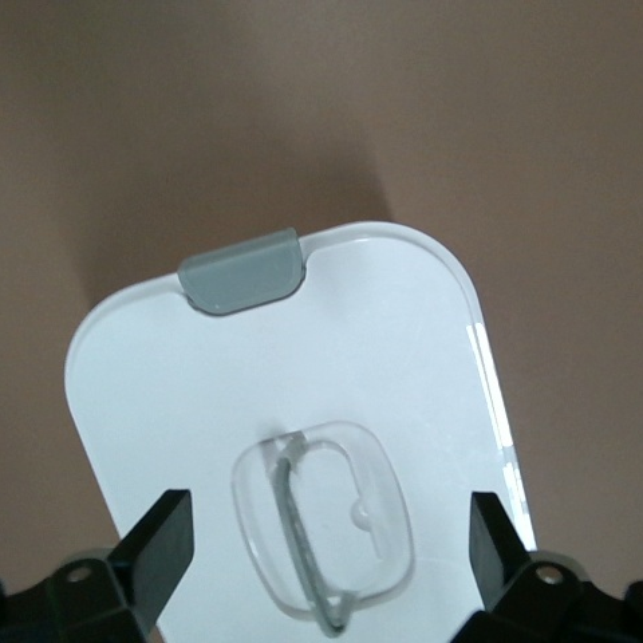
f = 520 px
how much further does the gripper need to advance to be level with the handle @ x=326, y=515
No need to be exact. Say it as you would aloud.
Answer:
One hundred thirty-nine millimetres.
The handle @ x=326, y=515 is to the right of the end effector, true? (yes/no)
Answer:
No.
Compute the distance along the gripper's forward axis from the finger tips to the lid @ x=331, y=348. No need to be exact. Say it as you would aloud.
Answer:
One hundred twenty-four millimetres.
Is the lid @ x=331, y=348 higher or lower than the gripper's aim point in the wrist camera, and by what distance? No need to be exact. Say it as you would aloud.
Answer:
Forty millimetres up.
